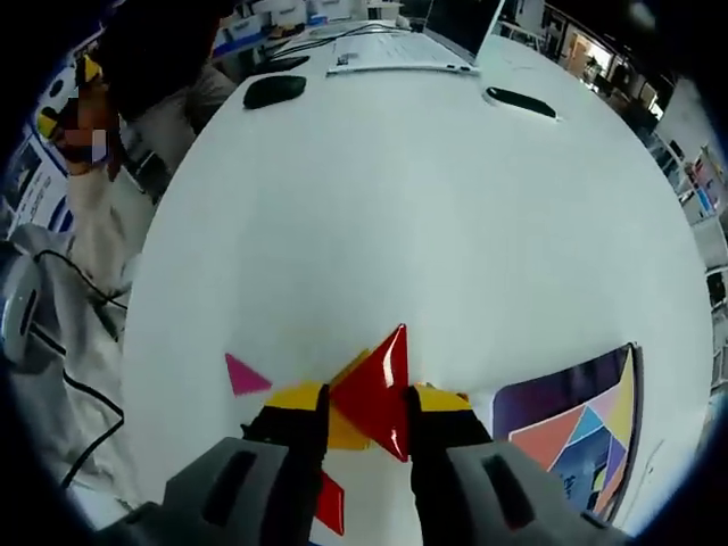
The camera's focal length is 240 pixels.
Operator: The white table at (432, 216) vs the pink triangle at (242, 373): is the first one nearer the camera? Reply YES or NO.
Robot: NO
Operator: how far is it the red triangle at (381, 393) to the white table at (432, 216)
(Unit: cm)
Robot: approx. 11.7 cm
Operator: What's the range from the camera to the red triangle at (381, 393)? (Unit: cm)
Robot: approx. 11.3 cm
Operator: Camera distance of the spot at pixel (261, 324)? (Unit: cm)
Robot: approx. 13.8 cm
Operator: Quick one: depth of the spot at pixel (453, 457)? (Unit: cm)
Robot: approx. 5.3 cm
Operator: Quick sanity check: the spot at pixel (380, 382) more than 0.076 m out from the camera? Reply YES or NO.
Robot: YES
